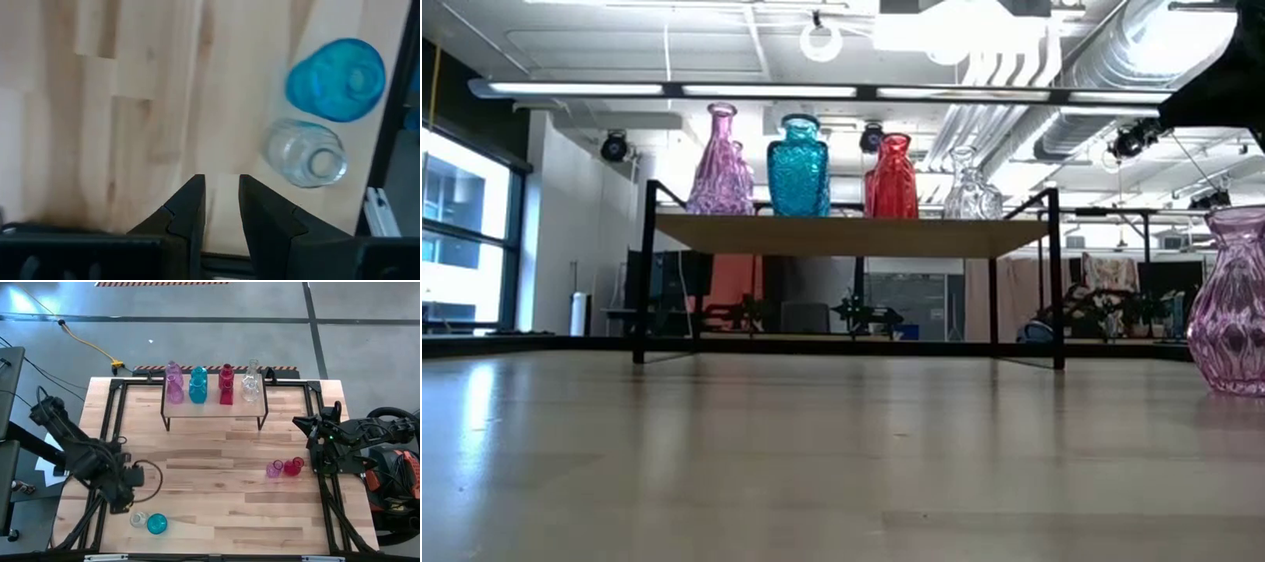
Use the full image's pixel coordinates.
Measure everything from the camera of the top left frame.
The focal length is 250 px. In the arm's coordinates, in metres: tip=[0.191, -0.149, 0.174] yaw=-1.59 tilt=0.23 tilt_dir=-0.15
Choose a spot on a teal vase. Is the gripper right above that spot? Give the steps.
Teal vase: pixel (337, 79)
Where the gripper would land: (206, 139)
Offset right in the image ≈ 0.104 m
Offset up in the image ≈ 0.058 m
Image right, in the arm's axes = (cos(yaw), sin(yaw)) = (cos(-1.59), sin(-1.59)) = (-0.019, -1.000)
Image up, in the arm's axes = (-sin(yaw), cos(yaw)) = (1.000, -0.019)
Move = offset right × image right + offset up × image up = 0.104 × (-0.019, -1.000) + 0.058 × (1.000, -0.019) = (0.056, -0.105) m
Goal = tip + move = (0.191, -0.149) + (0.056, -0.105) = (0.247, -0.254) m
Length of the move = √(0.056² + (-0.105)²) = 0.119 m
Lined up (within 0.02 m)? 0.119 ≥ 0.02, so no
